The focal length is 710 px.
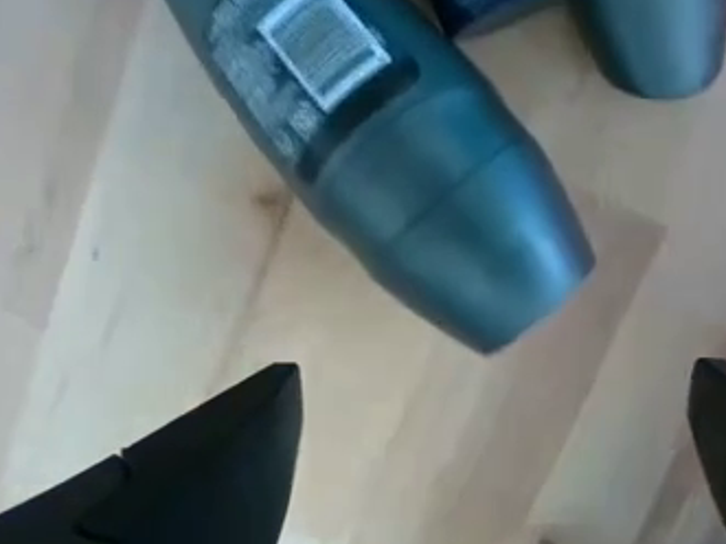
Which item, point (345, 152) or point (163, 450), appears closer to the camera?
point (163, 450)

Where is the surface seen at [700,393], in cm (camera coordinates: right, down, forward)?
(4.9, 1.8, 9.9)

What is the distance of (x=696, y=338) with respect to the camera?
0.178 metres

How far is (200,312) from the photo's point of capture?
0.592 ft

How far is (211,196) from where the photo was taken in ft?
0.568

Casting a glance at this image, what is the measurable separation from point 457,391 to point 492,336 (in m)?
0.046

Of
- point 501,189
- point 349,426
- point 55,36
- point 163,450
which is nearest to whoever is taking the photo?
point 163,450

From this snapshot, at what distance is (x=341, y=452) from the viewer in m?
0.189

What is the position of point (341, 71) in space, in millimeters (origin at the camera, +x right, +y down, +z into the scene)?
(-4, -37, 134)

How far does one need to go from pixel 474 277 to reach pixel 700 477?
105 millimetres

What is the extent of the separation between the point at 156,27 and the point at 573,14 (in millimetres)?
93

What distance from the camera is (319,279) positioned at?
0.582 ft

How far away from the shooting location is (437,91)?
0.434ft

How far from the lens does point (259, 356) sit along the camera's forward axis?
0.183m

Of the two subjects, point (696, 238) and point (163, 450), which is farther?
point (696, 238)

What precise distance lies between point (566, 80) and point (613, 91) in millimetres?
11

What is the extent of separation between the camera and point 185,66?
166 mm

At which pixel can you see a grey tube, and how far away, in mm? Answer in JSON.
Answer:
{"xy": [363, 108], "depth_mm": 133}
